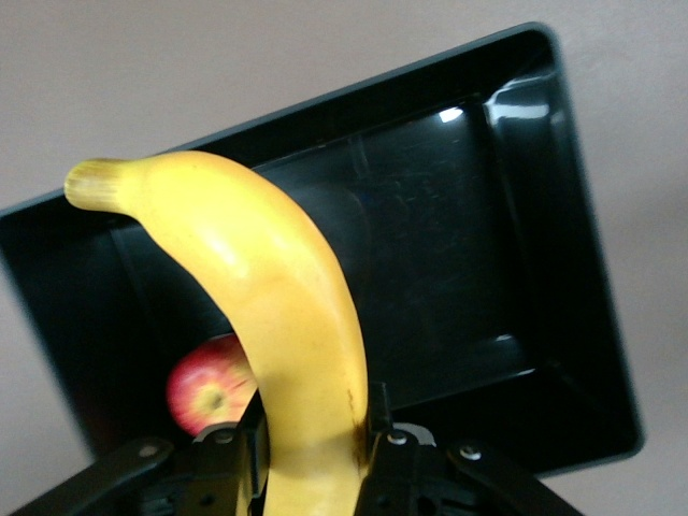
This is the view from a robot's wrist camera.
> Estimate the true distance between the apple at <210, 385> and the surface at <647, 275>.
It's about 33 cm.
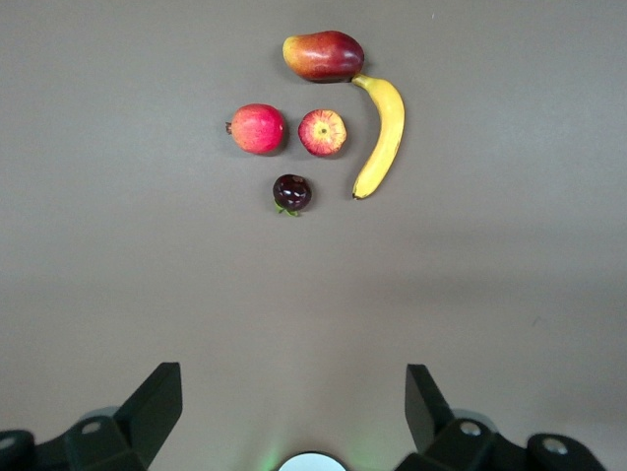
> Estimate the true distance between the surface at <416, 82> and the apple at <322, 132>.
It's about 18 cm.
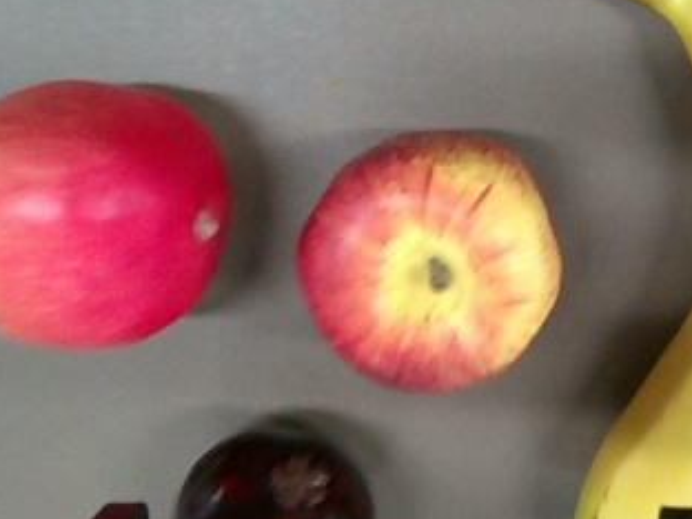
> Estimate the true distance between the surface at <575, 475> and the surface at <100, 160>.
It's about 19 cm.
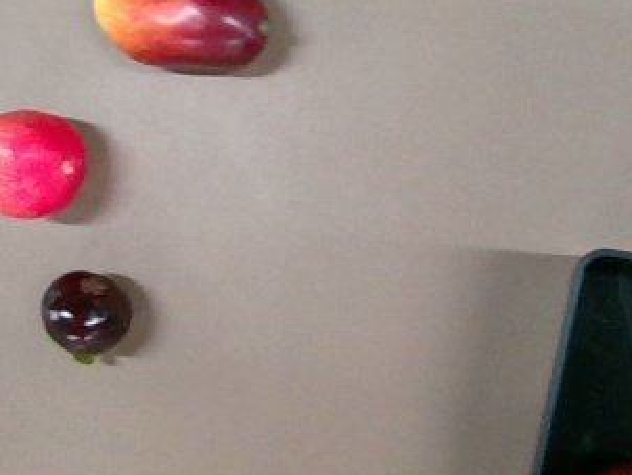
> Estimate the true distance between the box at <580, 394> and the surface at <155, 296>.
It's about 29 cm.
